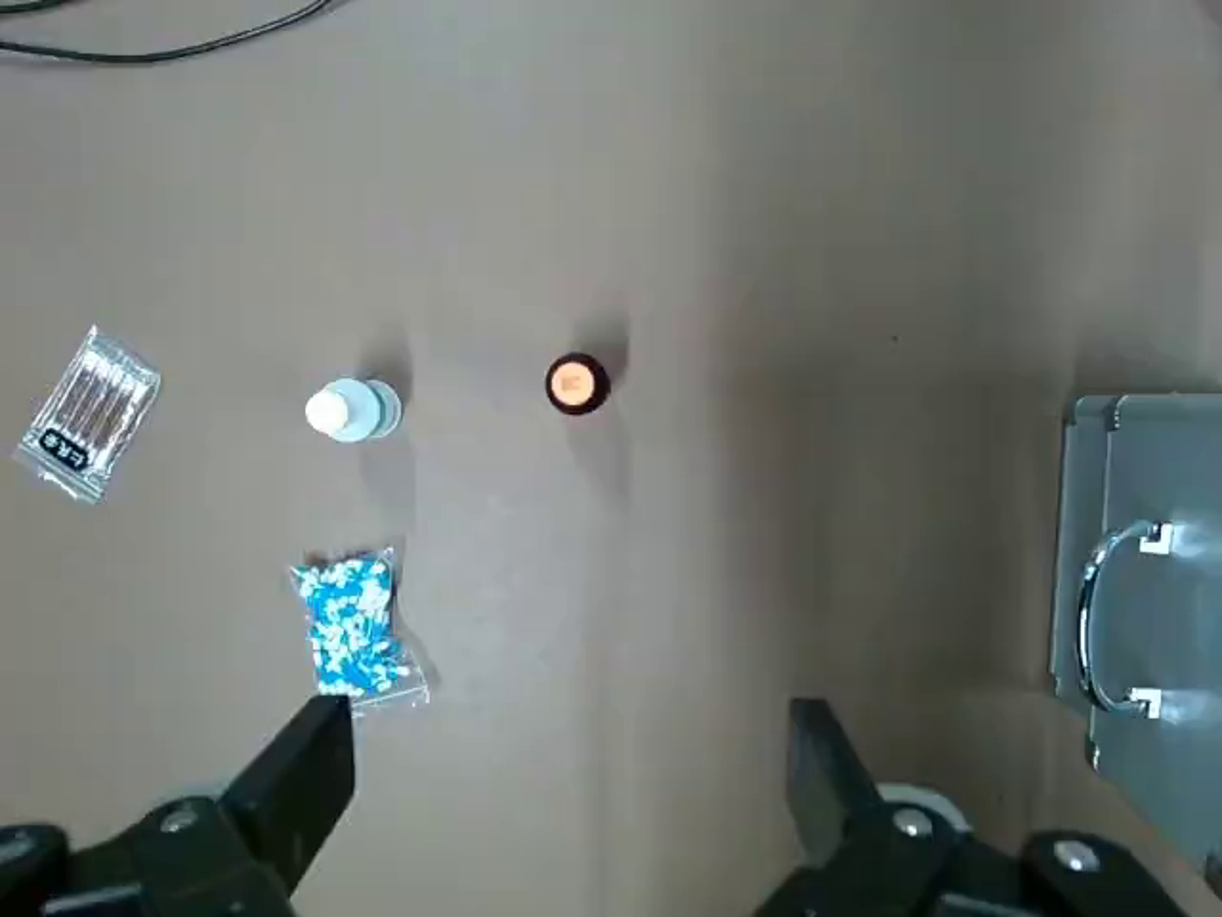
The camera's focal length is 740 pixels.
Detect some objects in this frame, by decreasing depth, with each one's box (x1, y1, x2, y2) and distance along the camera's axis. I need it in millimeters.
clear plastic packet: [290, 546, 430, 713]; 620 mm
clear plastic packet: [13, 327, 160, 504]; 616 mm
white bottle: [306, 378, 403, 443]; 520 mm

